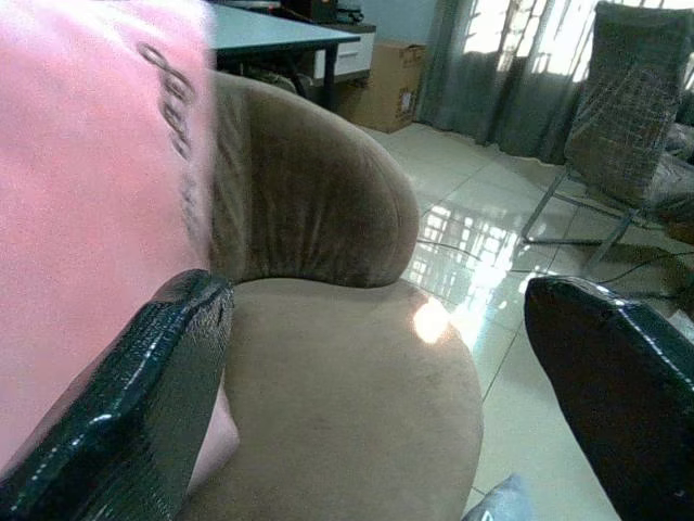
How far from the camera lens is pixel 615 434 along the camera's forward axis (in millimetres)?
77

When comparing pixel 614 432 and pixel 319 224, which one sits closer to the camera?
pixel 614 432

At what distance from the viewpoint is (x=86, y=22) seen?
0.205 m

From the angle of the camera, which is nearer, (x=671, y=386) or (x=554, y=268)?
(x=671, y=386)

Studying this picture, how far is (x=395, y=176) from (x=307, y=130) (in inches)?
6.26

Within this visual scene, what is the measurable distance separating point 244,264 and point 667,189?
48.32 inches

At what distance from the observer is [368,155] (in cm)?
71.1

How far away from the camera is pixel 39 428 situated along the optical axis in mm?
61

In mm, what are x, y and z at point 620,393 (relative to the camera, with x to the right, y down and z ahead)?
(46, 23, 75)

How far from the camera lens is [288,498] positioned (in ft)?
1.438

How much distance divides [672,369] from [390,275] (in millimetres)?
712

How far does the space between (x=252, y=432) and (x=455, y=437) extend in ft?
0.805

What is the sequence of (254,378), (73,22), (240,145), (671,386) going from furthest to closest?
(240,145) → (254,378) → (73,22) → (671,386)

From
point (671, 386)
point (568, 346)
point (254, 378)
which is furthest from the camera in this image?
point (254, 378)

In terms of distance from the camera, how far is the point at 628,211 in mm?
1281

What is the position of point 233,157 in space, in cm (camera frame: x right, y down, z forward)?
(-17.8, -15.4, 69.3)

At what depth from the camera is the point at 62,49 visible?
0.190 meters

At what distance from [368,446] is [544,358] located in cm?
44.3

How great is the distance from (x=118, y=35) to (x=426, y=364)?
53.5cm

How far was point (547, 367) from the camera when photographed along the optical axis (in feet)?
0.325

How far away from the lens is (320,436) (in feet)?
1.623

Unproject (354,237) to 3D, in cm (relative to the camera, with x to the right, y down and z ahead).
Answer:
(1.1, -3.2, 73.6)

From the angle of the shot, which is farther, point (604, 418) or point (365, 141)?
point (365, 141)
